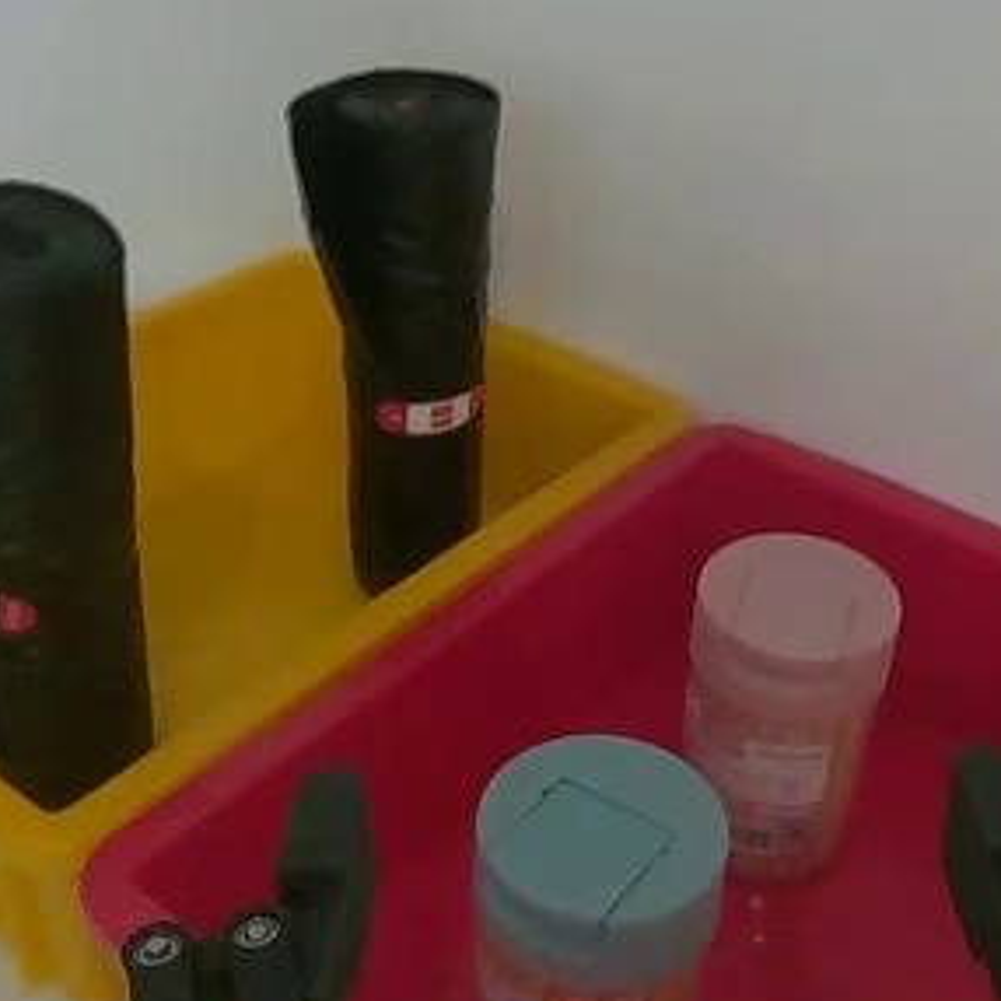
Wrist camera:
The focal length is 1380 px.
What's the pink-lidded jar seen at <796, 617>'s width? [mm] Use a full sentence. The breadth of the pink-lidded jar seen at <796, 617> is about 43 millimeters.
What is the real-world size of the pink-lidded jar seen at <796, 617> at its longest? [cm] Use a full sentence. The longest side of the pink-lidded jar seen at <796, 617> is approximately 8.8 centimeters.
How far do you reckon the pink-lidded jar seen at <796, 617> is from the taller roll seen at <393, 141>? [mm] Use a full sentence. The segment joining the pink-lidded jar seen at <796, 617> and the taller roll seen at <393, 141> has a length of 152 millimeters.
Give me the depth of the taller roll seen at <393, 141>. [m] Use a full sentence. The taller roll seen at <393, 141> is at a depth of 0.342 meters.
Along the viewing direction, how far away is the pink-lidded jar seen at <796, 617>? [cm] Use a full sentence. In camera coordinates, the pink-lidded jar seen at <796, 617> has a depth of 31.9 centimeters.
